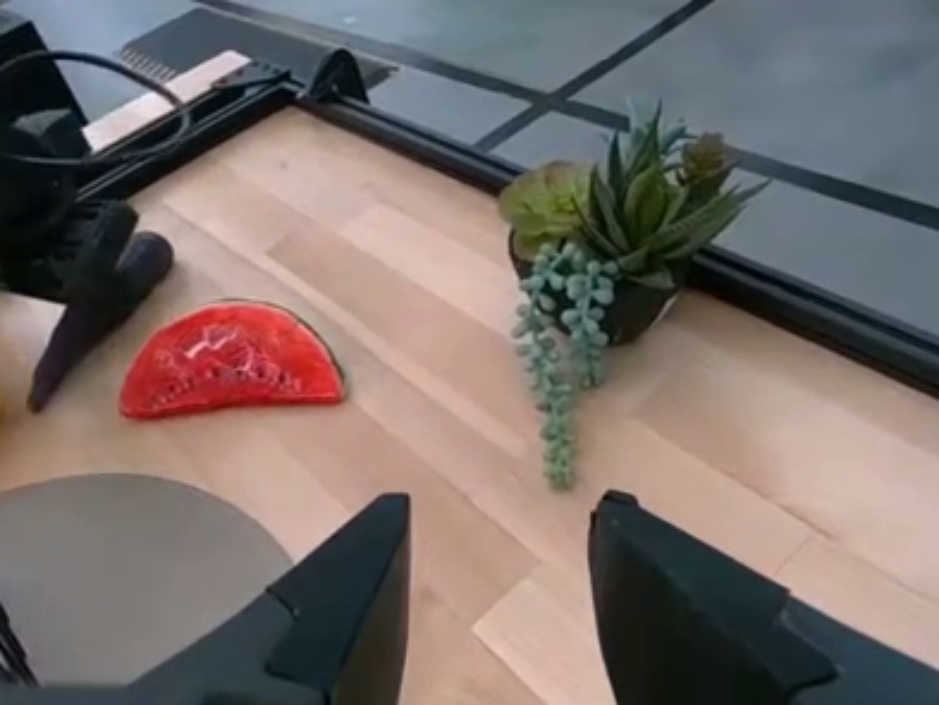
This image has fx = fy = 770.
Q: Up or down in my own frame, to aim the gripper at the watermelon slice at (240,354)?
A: Down
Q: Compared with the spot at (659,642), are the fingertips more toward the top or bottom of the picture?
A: Top
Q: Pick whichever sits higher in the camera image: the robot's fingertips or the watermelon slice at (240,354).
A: The watermelon slice at (240,354)
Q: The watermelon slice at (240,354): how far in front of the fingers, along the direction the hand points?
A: 36.8 cm
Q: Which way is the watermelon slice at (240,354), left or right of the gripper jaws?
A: Left
